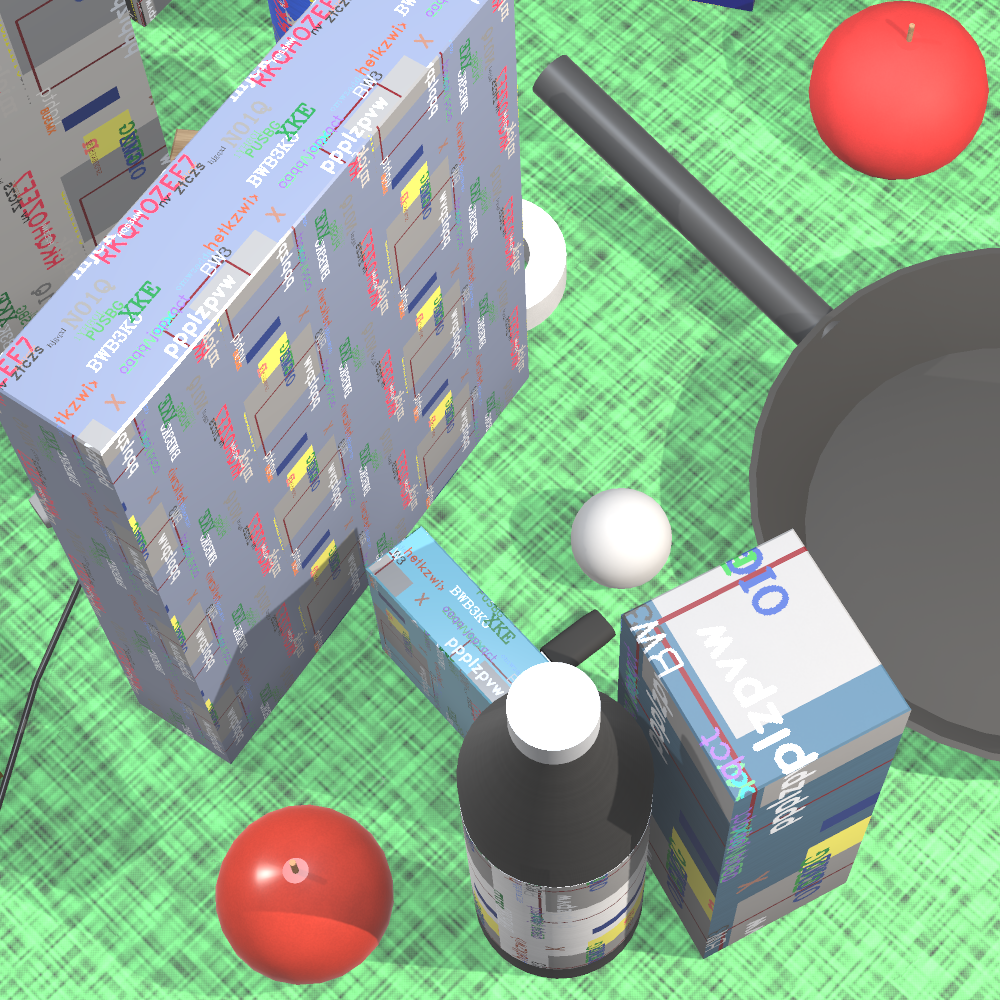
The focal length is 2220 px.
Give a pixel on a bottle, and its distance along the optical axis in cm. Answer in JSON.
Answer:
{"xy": [556, 822], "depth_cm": 73.3}

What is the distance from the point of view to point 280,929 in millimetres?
833

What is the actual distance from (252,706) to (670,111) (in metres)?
0.361

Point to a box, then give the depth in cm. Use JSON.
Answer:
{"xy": [445, 630], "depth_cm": 85.6}

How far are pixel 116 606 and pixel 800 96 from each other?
0.442 meters

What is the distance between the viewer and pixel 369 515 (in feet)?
2.989

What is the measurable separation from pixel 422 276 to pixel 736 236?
19.7 centimetres

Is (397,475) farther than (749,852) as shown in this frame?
Yes

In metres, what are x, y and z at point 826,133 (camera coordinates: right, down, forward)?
(0.149, -0.167, 1.012)

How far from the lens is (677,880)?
85.6 cm

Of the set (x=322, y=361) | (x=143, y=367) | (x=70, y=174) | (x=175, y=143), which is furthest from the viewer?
(x=175, y=143)

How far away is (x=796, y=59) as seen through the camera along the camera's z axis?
1.074 meters

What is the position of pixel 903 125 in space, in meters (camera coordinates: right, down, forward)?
(0.179, -0.166, 0.984)

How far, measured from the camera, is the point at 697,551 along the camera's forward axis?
0.960 m

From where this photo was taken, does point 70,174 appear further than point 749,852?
Yes

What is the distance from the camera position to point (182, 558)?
2.516 feet

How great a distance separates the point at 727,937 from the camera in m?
0.869

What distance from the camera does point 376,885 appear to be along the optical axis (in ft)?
2.783

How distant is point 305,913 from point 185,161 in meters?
0.290
